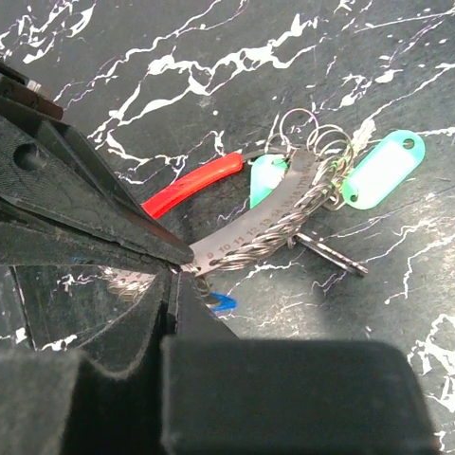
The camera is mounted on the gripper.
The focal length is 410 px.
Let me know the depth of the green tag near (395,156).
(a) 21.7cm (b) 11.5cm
a
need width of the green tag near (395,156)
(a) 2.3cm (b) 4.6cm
a
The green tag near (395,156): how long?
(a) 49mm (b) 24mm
a
